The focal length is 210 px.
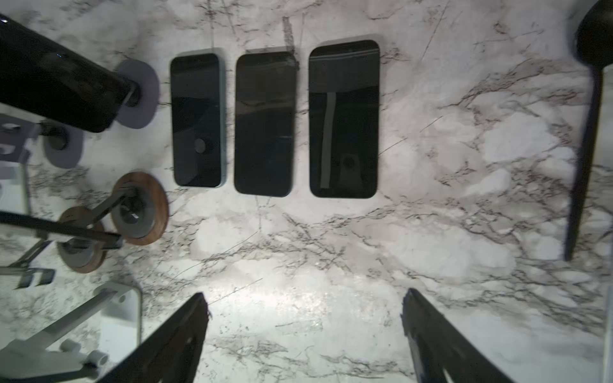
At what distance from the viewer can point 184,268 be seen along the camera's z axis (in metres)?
0.284

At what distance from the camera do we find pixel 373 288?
23.1 centimetres

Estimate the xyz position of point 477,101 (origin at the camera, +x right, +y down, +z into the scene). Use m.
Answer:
(0.169, -0.072, 0.200)

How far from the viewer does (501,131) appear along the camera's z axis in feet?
0.648

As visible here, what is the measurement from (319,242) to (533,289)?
0.202 m

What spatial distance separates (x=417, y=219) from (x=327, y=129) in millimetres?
127

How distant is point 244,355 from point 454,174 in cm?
31.2

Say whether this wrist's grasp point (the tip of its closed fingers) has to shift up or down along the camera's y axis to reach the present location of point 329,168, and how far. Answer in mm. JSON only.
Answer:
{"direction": "up", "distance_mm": 66}

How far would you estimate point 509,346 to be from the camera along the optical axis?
0.678 feet

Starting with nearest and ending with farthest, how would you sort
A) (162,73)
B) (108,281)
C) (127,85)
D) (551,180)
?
(551,180)
(127,85)
(162,73)
(108,281)

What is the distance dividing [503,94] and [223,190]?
300 millimetres

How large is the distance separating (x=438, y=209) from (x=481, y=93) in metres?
0.108

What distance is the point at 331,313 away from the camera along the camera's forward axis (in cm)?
24.3

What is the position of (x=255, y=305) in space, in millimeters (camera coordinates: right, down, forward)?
(-52, 141, 264)

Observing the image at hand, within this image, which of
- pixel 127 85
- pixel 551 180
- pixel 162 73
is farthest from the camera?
pixel 162 73

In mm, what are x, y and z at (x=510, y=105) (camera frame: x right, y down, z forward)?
(194, -67, 195)

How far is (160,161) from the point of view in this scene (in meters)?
0.282

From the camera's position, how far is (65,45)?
0.306 m

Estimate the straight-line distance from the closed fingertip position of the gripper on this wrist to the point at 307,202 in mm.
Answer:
151

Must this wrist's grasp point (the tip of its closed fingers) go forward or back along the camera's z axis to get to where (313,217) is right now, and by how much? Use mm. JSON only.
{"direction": "forward", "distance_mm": 147}

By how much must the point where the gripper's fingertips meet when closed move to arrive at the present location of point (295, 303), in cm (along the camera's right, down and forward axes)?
(-0.1, 8.1, 15.8)

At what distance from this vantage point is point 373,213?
22.7 centimetres

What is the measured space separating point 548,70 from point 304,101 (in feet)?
0.717

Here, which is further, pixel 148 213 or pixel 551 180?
pixel 148 213

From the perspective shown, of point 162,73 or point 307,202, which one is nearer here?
point 307,202

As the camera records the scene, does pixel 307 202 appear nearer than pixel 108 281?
Yes

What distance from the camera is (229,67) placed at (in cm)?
25.3
